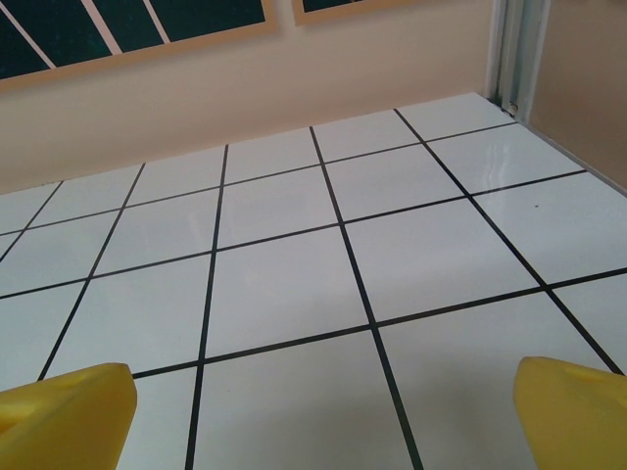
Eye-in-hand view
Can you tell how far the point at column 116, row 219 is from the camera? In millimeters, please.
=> About 364 millimeters
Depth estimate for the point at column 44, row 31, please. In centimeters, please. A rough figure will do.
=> About 40 centimeters
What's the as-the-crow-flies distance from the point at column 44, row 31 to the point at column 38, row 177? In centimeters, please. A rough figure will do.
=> About 17 centimeters
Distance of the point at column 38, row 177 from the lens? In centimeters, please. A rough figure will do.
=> About 48 centimeters
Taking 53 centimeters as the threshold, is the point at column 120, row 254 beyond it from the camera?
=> No
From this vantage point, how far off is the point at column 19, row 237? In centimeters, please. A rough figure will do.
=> About 37 centimeters
